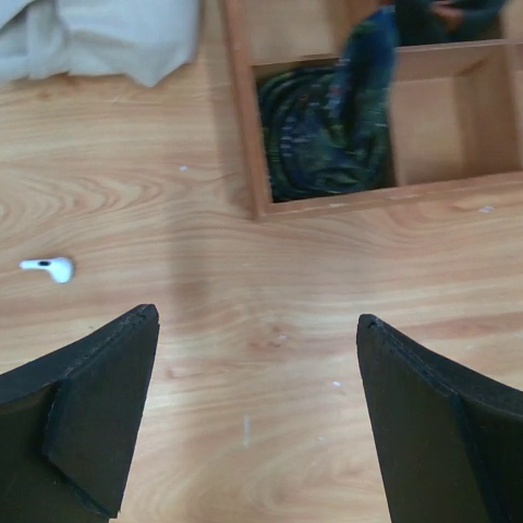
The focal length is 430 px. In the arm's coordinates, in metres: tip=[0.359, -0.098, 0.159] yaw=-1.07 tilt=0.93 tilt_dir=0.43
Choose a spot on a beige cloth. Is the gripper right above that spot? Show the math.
Beige cloth: at (64, 38)
Spot straight below the gripper: (235, 303)
Gap right in the picture ≈ -0.104 m
Gap up in the picture ≈ 0.148 m
Picture right, in the arm's axes = (cos(yaw), sin(yaw)) = (cos(-1.07), sin(-1.07)) = (0.480, -0.877)
Picture up, in the arm's axes = (-sin(yaw), cos(yaw)) = (0.877, 0.480)
Move = gap right * picture right + gap up * picture up = -0.104 * (0.480, -0.877) + 0.148 * (0.877, 0.480) = (0.080, 0.162) m
New position = tip + move = (0.359, -0.098) + (0.080, 0.162) = (0.439, 0.064) m
Length of the move = sqrt(0.080^2 + 0.162^2) = 0.181 m
Lined up (within 0.02 m)? 0.181 >= 0.02, so no
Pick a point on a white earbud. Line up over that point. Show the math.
White earbud: at (49, 267)
Spot straight below the gripper: (235, 303)
Gap right in the picture ≈ -0.120 m
Gap up in the picture ≈ 0.020 m
Picture right, in the arm's axes = (cos(yaw), sin(yaw)) = (cos(-1.07), sin(-1.07)) = (0.480, -0.877)
Picture up, in the arm's axes = (-sin(yaw), cos(yaw)) = (0.877, 0.480)
Move = gap right * picture right + gap up * picture up = -0.120 * (0.480, -0.877) + 0.020 * (0.877, 0.480) = (-0.040, 0.115) m
New position = tip + move = (0.359, -0.098) + (-0.040, 0.115) = (0.319, 0.017) m
Length of the move = sqrt((-0.040)^2 + 0.115^2) = 0.122 m
Lined up already (within 0.02 m)? 0.122 >= 0.02, so no
